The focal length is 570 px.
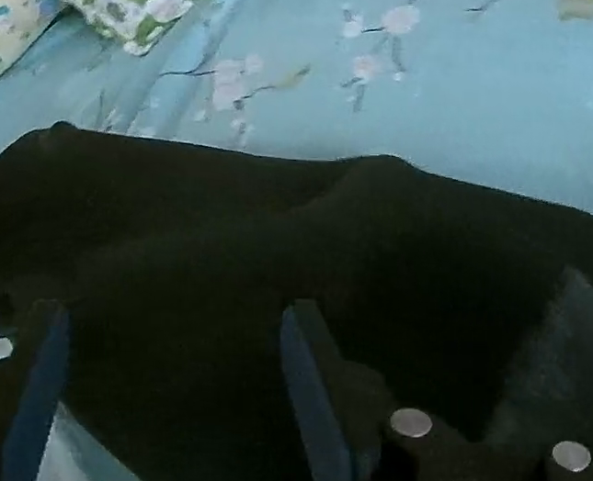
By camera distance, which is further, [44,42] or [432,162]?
[44,42]

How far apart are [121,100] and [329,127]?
209 millimetres

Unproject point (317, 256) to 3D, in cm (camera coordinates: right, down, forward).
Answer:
(0.8, 0.6, 20.5)

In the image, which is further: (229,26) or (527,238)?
(229,26)

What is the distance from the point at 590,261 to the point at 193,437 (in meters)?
0.142

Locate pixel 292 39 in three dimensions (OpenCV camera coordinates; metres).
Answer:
(0.000, -0.134, 0.363)

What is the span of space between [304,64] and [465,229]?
0.197 m

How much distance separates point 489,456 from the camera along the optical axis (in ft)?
0.275

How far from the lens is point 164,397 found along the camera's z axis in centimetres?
20.0

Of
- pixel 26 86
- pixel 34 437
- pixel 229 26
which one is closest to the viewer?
pixel 34 437

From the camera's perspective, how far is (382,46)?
0.312 meters

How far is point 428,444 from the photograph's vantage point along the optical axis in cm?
8.1

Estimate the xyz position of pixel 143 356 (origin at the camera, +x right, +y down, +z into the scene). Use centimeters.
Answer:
(-5.8, 4.6, 21.2)

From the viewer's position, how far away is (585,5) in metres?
0.247

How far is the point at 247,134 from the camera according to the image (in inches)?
12.89

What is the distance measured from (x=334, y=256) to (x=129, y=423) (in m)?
0.099

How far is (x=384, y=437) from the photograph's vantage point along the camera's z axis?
0.083 metres

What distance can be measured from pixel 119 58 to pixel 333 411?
47.3cm

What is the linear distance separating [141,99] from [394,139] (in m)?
0.226

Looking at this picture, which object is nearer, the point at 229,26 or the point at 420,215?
the point at 420,215

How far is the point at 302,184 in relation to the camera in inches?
9.65

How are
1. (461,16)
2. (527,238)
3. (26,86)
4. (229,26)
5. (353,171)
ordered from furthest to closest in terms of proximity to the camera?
1. (26,86)
2. (229,26)
3. (461,16)
4. (353,171)
5. (527,238)

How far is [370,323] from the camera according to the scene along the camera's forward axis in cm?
18.3
